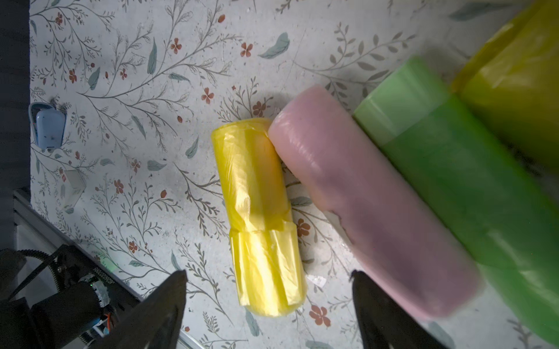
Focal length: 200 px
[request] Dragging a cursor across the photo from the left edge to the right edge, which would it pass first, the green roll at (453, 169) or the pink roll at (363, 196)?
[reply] The pink roll
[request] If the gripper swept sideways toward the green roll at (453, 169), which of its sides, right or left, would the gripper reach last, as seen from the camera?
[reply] Right
